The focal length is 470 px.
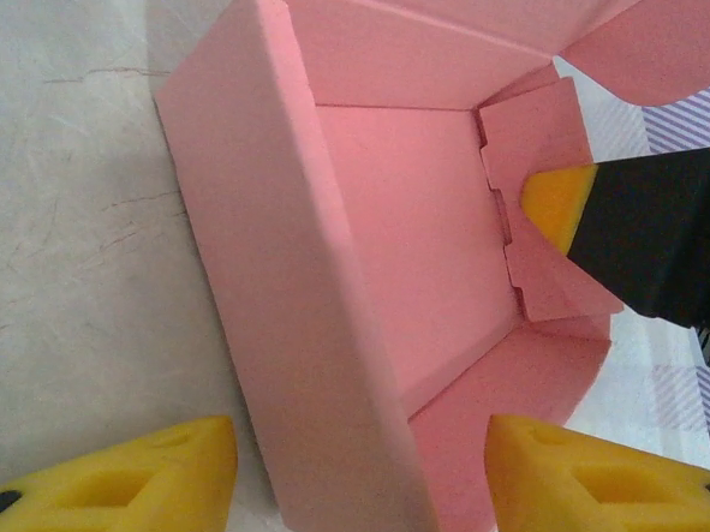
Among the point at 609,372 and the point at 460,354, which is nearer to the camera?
the point at 460,354

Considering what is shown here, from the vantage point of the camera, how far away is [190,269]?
0.103 metres

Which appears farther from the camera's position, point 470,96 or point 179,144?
point 470,96

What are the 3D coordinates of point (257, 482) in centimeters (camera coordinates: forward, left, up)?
(10.8, 2.2, -5.0)

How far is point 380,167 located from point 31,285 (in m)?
0.103

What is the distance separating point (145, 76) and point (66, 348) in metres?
0.059

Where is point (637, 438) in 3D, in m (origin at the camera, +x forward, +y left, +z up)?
(0.328, -0.198, -0.121)

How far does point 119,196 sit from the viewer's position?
3.72 inches

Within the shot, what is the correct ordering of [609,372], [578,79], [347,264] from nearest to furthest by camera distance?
[347,264]
[609,372]
[578,79]

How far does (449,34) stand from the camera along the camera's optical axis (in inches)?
4.80

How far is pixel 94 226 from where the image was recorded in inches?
3.55

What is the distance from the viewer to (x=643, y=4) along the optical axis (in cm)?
15.5

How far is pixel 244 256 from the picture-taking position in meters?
0.087

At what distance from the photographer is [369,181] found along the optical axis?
148mm

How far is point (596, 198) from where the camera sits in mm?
167

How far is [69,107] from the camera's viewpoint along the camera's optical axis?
0.090 meters

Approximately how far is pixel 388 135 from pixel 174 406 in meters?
0.108

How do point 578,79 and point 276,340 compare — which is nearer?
point 276,340

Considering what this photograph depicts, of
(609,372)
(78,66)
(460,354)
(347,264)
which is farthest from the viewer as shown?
(609,372)

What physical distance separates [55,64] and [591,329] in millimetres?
203

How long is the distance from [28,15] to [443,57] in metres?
0.101

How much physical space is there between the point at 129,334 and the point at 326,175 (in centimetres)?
5.3

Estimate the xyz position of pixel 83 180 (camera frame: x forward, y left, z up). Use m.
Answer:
(0.090, 0.052, 0.016)
